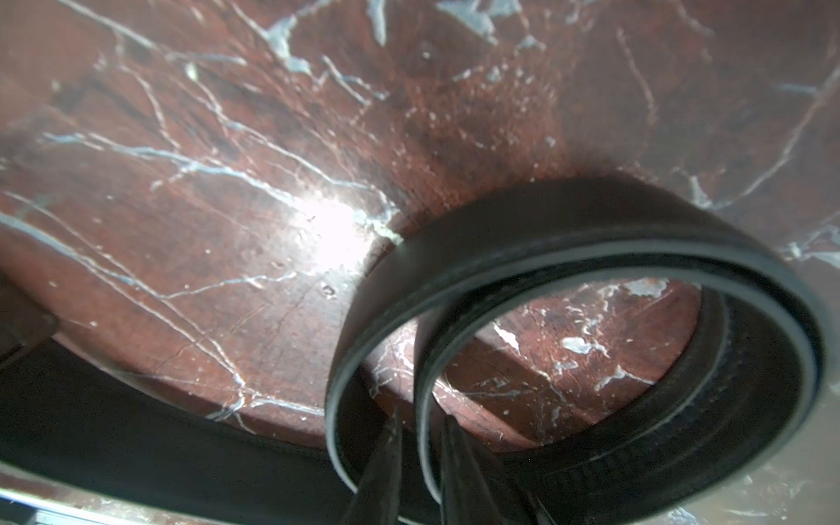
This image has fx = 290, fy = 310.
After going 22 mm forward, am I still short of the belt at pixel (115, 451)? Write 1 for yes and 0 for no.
0
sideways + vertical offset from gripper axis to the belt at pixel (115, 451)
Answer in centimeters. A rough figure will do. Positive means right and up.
[-12, -3]
